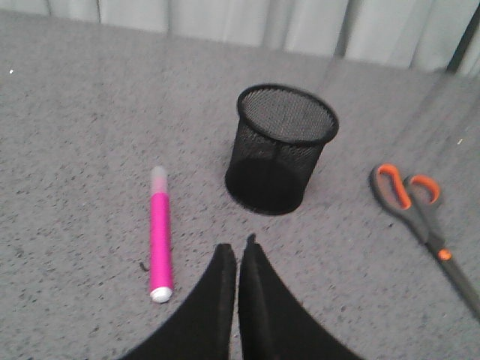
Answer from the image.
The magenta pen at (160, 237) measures 1.6 cm across.
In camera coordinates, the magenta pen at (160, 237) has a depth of 29.6 cm.
